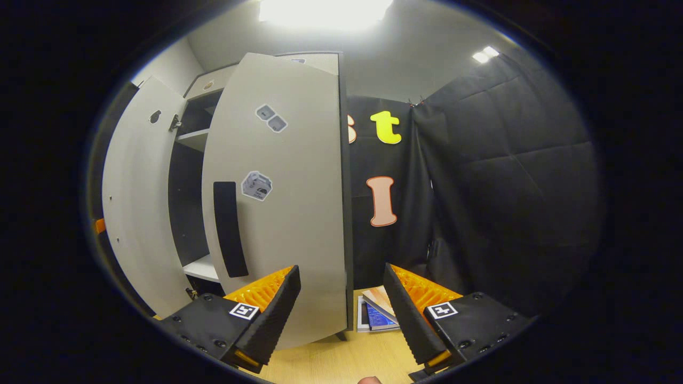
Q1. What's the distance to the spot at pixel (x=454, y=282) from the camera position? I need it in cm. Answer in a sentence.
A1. The spot at pixel (x=454, y=282) is at a depth of 73.7 centimetres.

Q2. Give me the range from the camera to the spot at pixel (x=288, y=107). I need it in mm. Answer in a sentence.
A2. The camera is separated from the spot at pixel (x=288, y=107) by 305 millimetres.

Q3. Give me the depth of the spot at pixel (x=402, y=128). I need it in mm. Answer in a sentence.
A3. Looking through the camera, the spot at pixel (x=402, y=128) is about 1068 millimetres away.

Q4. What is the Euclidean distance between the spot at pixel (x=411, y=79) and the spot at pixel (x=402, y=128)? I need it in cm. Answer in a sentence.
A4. The straight-line distance between the spot at pixel (x=411, y=79) and the spot at pixel (x=402, y=128) is 56.6 centimetres.

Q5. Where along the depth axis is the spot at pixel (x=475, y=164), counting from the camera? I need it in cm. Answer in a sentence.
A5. Relative to the camera, the spot at pixel (x=475, y=164) sits at a depth of 60.4 centimetres.

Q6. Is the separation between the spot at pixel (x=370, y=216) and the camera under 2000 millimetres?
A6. yep

